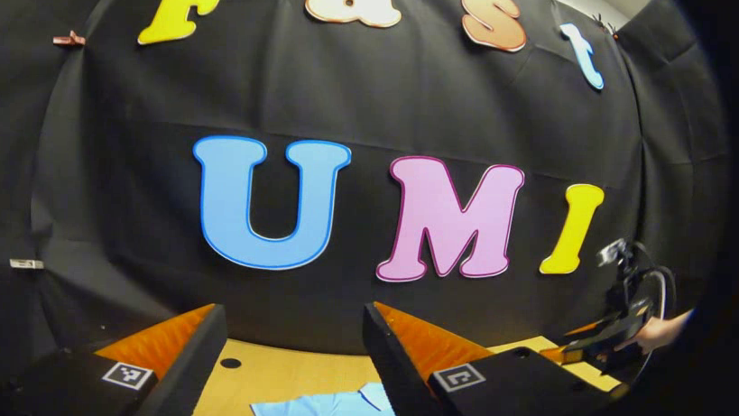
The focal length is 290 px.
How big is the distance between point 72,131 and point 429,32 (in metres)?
1.00

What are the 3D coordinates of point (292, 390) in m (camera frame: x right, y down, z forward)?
(-0.141, 0.488, 0.535)

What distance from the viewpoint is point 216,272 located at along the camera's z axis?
0.59 m

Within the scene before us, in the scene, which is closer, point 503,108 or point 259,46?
point 259,46

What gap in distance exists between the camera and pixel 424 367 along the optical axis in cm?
9.2

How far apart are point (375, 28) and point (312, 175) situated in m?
0.43

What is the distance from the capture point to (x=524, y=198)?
2.130 ft

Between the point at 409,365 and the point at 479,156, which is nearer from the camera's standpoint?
the point at 409,365

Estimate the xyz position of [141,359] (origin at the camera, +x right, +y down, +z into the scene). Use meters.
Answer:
(-0.079, 0.070, 0.070)

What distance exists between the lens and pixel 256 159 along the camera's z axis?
0.54 meters

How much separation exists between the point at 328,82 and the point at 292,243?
393mm

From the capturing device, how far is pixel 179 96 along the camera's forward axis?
49.8 centimetres

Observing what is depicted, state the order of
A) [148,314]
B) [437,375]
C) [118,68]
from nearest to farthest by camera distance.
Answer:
[437,375] < [118,68] < [148,314]

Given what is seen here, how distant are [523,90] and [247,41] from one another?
2.294ft

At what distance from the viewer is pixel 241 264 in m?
0.59

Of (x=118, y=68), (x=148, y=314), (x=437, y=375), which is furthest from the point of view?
(x=148, y=314)

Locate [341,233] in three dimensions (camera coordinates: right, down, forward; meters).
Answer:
(-0.057, 0.060, 0.603)

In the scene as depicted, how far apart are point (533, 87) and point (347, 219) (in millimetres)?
616

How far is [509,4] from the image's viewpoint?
626 millimetres

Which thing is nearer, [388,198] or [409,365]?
[409,365]

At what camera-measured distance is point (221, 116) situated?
0.52 metres

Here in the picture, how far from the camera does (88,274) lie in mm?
477

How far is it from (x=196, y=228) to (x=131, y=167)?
236 mm
